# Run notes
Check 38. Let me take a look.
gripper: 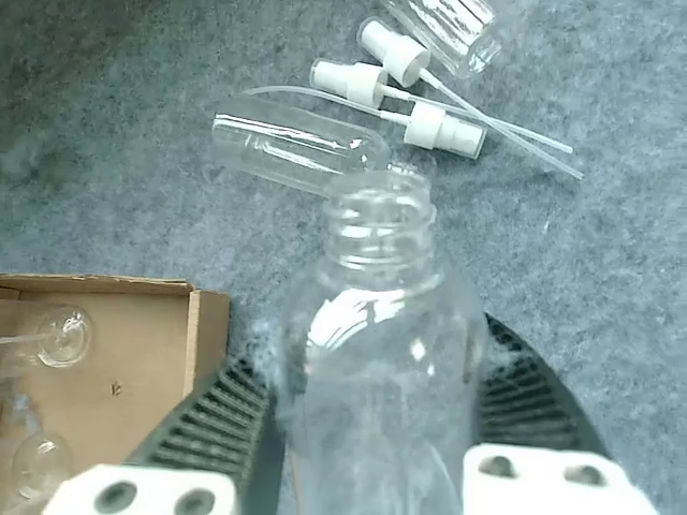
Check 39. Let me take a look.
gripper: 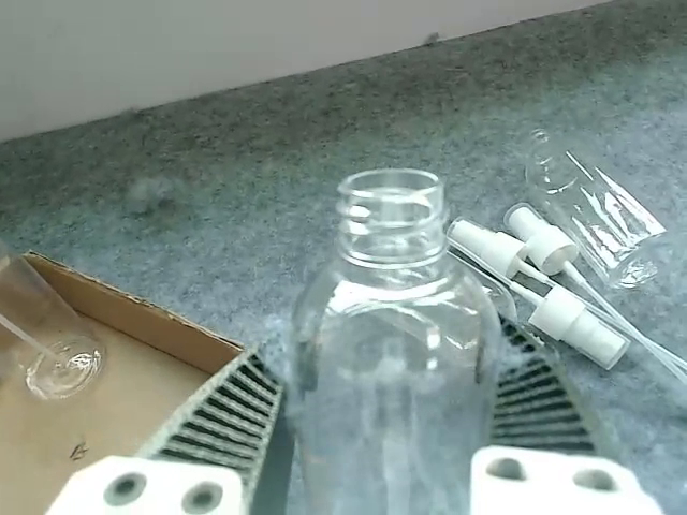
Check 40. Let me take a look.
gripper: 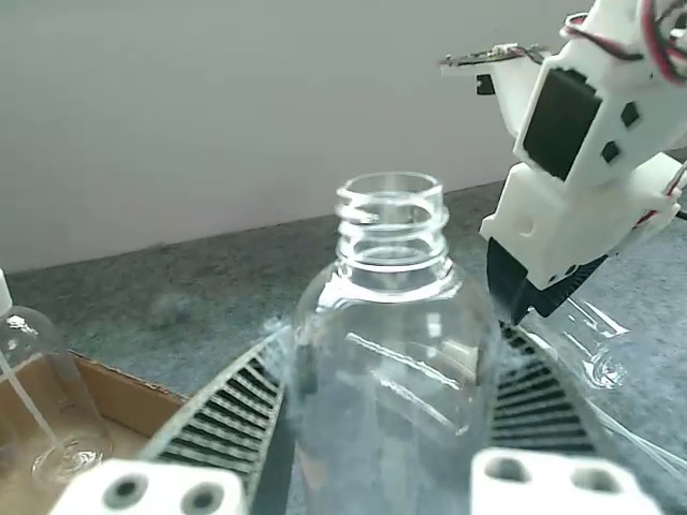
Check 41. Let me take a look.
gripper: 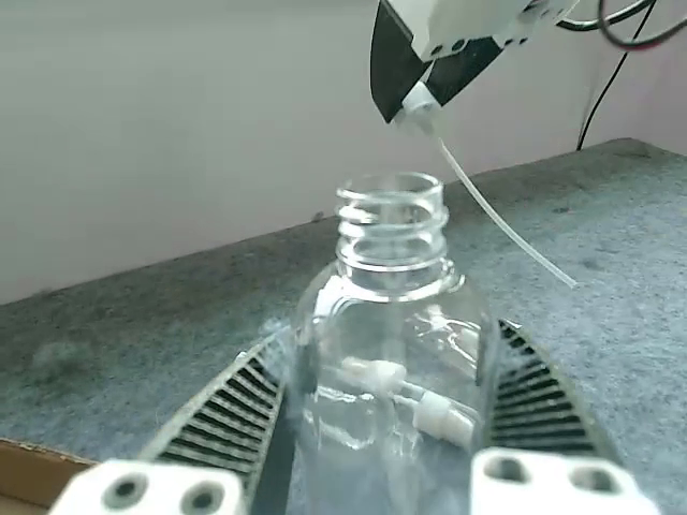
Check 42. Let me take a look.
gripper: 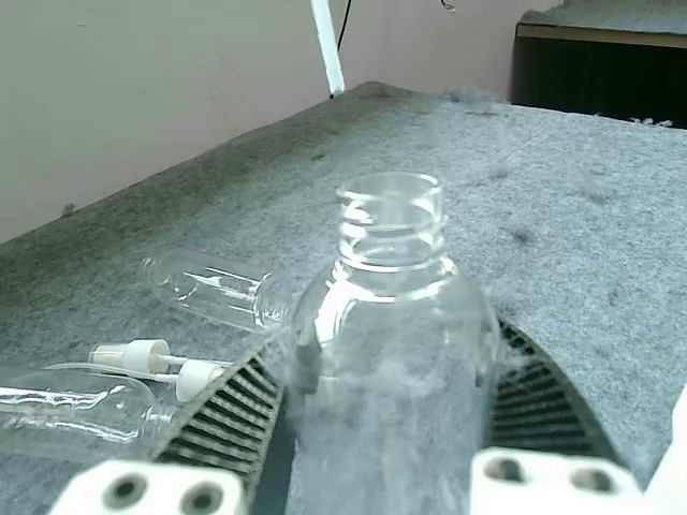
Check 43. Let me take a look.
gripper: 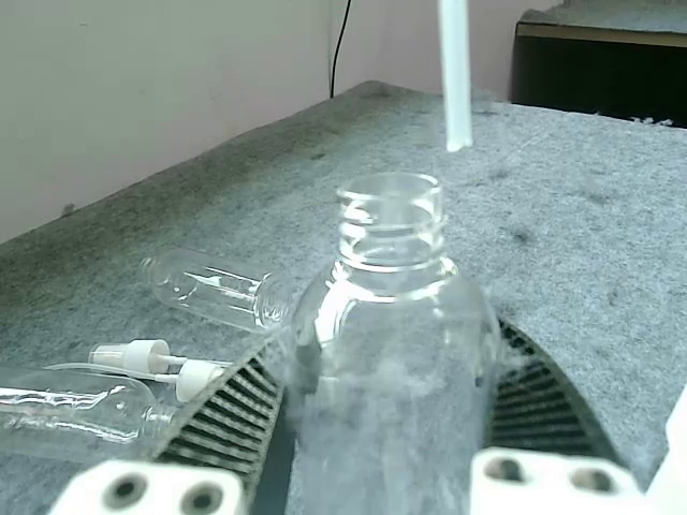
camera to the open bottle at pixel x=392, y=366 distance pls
10.5 centimeters
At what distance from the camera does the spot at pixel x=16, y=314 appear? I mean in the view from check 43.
35.1 centimeters
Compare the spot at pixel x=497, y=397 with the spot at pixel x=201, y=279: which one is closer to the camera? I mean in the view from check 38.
the spot at pixel x=497, y=397
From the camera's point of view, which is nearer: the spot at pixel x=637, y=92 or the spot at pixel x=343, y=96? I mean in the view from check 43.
the spot at pixel x=343, y=96
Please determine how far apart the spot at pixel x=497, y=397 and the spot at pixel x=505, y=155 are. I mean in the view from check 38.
19.3 centimeters
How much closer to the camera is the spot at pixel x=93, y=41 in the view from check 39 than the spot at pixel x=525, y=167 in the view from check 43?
14.3 centimeters
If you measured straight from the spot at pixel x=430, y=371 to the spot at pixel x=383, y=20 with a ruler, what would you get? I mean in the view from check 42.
72.8 centimeters
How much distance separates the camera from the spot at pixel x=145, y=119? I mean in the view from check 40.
39.6 centimeters
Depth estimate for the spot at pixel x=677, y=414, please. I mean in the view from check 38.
23.3 centimeters
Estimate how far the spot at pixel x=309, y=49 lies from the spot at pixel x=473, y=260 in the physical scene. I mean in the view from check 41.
24.0 centimeters
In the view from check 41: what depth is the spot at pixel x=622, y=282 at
38.9 centimeters
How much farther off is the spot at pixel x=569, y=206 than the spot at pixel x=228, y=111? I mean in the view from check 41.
9.0 centimeters
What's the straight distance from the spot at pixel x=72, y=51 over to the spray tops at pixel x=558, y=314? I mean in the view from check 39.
36.7 centimeters
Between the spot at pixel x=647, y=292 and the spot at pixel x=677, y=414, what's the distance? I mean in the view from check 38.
6.0 centimeters
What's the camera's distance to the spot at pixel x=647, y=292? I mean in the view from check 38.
24.3 centimeters
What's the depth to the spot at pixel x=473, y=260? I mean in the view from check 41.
43.4 centimeters
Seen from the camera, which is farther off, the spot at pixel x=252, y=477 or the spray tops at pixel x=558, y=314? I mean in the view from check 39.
the spray tops at pixel x=558, y=314
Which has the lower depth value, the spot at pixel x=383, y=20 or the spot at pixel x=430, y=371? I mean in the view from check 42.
the spot at pixel x=430, y=371
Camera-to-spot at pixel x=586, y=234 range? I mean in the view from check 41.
46.2 centimeters
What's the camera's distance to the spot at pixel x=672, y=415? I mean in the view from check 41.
27.0 centimeters
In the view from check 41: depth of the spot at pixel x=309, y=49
43.8 centimeters
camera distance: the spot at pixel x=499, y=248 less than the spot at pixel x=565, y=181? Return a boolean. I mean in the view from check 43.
true
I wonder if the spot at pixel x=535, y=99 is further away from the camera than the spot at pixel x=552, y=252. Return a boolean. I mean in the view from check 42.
true
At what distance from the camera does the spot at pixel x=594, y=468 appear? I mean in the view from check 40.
7.6 centimeters
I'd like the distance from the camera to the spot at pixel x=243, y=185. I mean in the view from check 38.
29.2 centimeters
